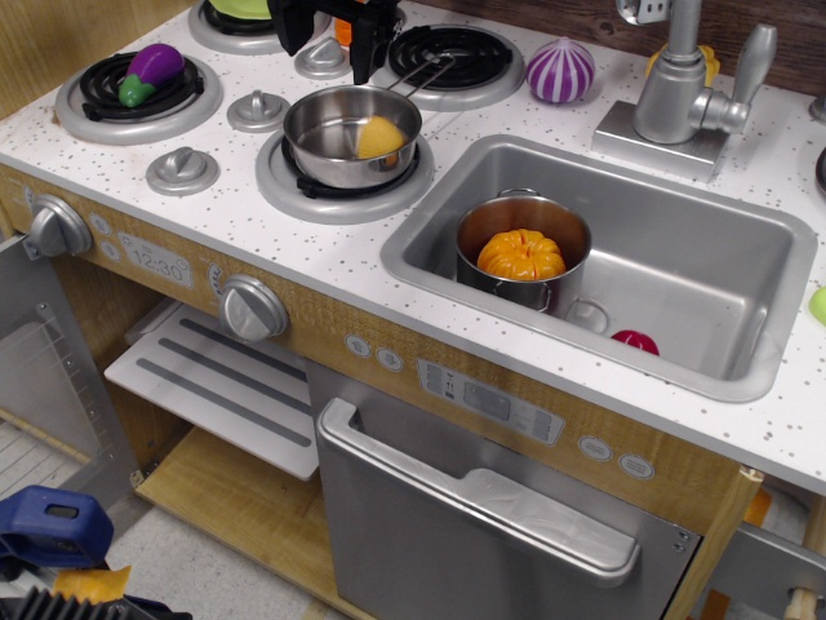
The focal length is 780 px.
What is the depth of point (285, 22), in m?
0.504
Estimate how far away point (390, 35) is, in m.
0.475
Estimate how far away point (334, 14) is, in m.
0.487
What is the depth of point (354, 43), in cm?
48.2
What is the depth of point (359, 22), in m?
0.468
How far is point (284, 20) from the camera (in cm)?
50.1
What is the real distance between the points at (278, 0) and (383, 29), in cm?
7.3
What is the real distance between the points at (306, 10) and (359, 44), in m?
0.064
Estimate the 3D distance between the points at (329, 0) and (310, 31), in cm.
5.5
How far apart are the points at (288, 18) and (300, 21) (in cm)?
1.4
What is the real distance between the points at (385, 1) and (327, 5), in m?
0.048
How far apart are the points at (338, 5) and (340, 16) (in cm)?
0.7
